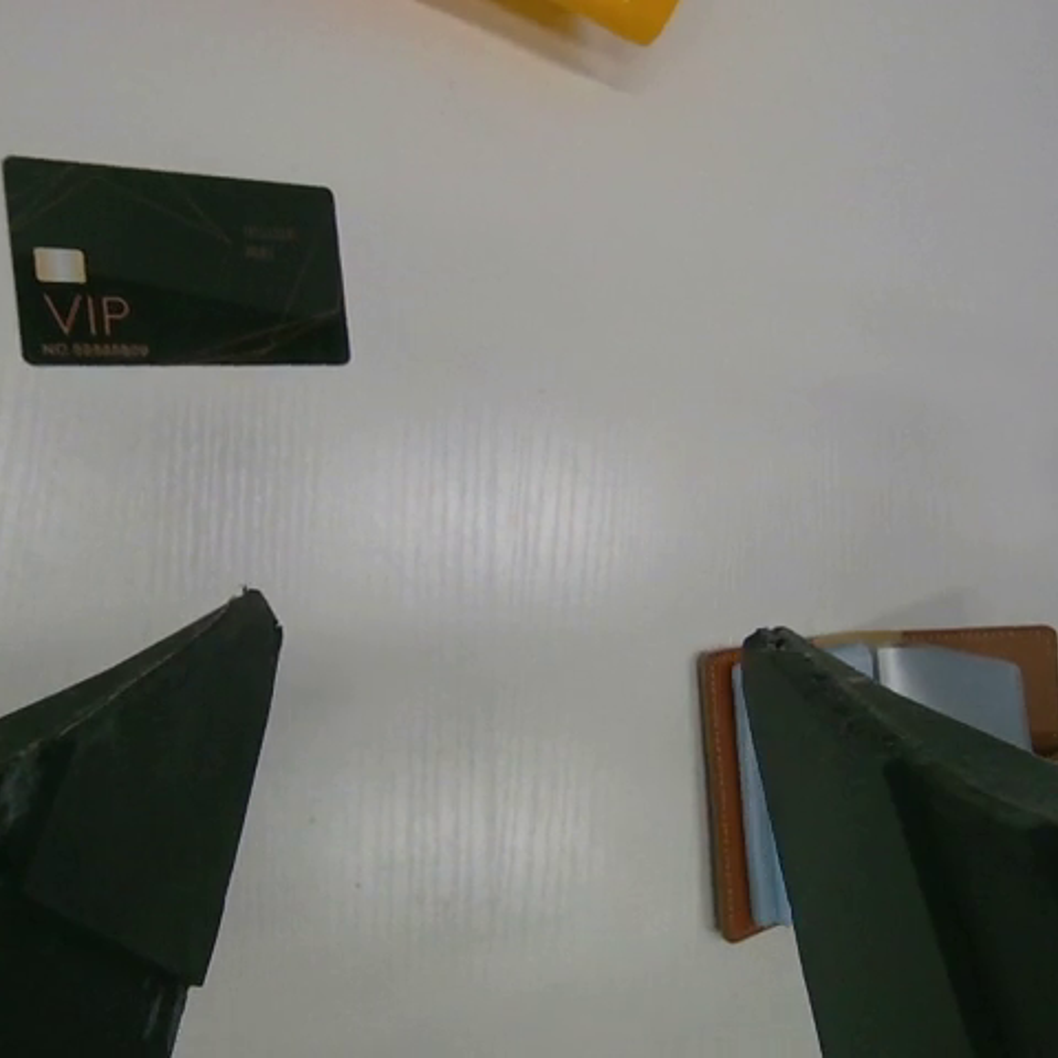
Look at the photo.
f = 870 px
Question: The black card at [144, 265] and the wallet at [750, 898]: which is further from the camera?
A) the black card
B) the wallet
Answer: B)

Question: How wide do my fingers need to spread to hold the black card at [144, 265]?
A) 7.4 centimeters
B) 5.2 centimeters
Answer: B)

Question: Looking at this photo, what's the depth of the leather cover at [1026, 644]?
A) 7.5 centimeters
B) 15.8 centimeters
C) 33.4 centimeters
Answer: C)

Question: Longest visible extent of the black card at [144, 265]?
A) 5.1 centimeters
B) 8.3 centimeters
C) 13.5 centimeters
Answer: B)

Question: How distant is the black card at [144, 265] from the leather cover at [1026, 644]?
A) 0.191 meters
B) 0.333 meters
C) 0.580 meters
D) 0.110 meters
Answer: B)

